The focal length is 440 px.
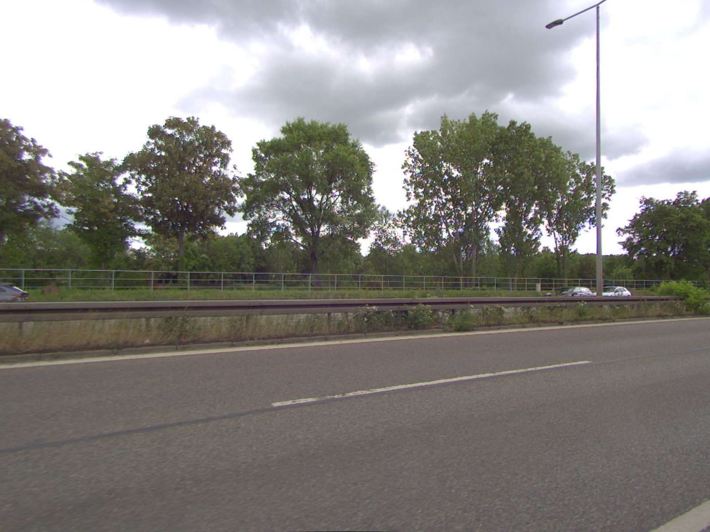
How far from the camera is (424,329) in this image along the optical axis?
10.8 meters

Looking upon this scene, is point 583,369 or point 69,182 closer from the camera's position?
point 583,369

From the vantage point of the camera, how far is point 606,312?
50.8 feet

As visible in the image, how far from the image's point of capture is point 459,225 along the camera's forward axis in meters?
49.2

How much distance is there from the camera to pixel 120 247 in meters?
29.3

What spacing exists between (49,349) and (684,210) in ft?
232

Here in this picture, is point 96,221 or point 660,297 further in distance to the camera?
point 96,221

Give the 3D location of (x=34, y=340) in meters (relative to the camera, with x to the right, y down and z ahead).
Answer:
(-5.17, 1.16, 6.94)

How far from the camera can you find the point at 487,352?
7.85 meters

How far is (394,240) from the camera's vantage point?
43.5 m

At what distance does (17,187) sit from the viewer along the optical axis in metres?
24.5

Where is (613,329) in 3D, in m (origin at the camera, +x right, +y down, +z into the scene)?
(6.88, 1.64, 11.79)

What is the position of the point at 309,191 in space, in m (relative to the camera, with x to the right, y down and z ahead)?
(-3.69, -5.86, 35.55)

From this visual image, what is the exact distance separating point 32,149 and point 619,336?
1201 inches

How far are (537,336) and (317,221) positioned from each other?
93.2 ft

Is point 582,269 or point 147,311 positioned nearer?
point 147,311

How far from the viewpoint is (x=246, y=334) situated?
8.54m

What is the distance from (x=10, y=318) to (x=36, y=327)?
0.64 meters

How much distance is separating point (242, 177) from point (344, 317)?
28887 mm

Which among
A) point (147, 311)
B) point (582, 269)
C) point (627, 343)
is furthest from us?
point (582, 269)

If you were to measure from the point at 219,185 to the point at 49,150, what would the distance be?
1078 cm

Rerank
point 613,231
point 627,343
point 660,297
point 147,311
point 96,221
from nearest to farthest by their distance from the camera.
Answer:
point 147,311 < point 627,343 < point 660,297 < point 96,221 < point 613,231

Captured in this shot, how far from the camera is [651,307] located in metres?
17.1
